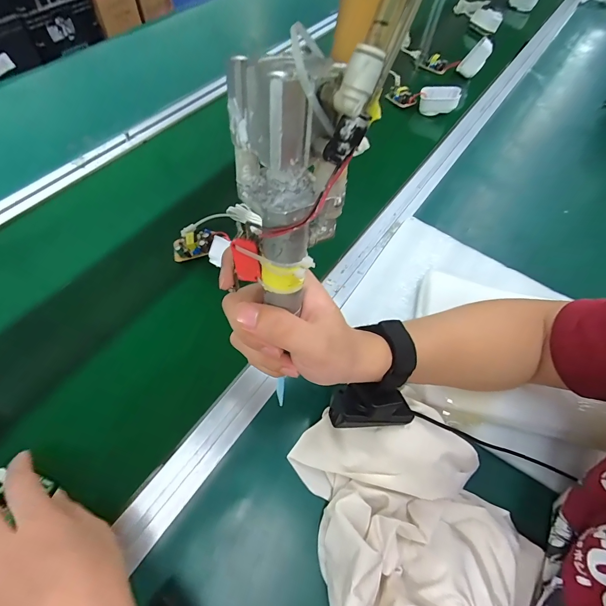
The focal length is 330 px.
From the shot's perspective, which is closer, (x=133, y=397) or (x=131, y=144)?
(x=133, y=397)

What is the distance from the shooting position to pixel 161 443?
0.360 m

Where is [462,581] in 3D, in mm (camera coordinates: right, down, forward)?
(120, 211, 270)

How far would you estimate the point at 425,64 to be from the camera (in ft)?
2.566

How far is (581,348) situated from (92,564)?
0.436 metres

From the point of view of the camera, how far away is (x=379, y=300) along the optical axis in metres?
0.438

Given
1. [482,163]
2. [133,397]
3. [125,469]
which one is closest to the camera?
[125,469]

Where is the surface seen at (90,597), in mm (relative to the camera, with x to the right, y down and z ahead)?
(-137, 188, 214)

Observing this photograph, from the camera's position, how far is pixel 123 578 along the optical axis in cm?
23.7

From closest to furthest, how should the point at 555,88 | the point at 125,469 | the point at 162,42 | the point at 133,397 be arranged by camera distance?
the point at 125,469
the point at 133,397
the point at 555,88
the point at 162,42

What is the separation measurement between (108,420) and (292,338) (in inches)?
10.66

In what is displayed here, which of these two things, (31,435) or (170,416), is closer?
(31,435)

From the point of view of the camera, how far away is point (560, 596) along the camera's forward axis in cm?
25.8

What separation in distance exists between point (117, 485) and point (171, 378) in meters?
0.115

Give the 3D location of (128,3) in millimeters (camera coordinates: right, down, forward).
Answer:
(-1118, -1916, 1995)

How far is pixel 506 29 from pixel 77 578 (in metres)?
1.630

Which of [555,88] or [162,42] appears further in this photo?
[162,42]

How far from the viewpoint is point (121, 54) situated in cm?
85.4

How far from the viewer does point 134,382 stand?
1.230 ft

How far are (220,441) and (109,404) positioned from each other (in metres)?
0.129

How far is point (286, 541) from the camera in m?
0.318

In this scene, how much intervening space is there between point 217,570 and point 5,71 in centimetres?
269.3

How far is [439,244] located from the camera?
1.614 feet
